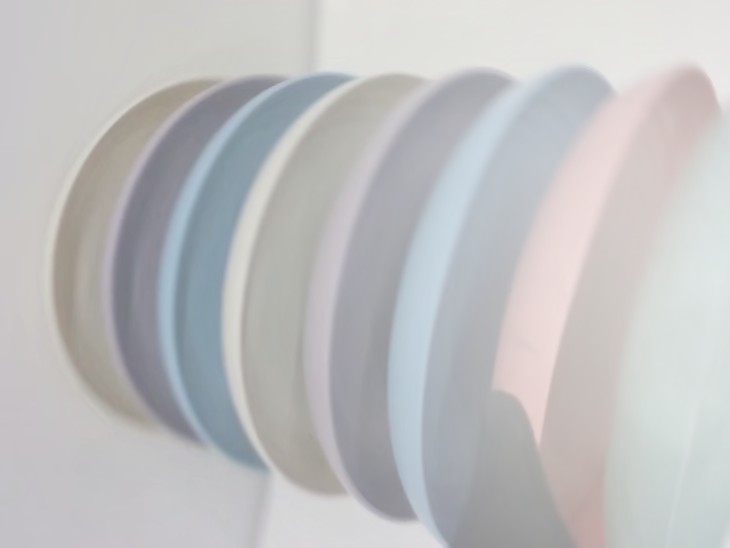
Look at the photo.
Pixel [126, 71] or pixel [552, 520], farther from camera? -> pixel [126, 71]
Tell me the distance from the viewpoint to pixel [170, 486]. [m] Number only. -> 0.502
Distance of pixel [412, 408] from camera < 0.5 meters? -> yes
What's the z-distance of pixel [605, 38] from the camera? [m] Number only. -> 0.383
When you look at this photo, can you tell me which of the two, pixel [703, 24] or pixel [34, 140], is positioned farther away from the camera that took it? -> pixel [34, 140]
